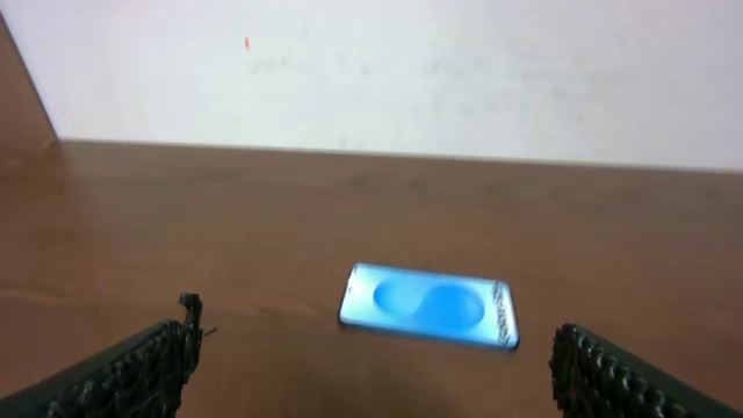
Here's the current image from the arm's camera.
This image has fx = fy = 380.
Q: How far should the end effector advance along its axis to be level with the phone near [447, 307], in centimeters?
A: 20.3 cm more.
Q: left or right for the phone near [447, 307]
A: Should be right.
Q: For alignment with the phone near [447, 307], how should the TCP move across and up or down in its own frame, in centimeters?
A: It's 6.8 cm right and 16.3 cm down in the gripper's frame.
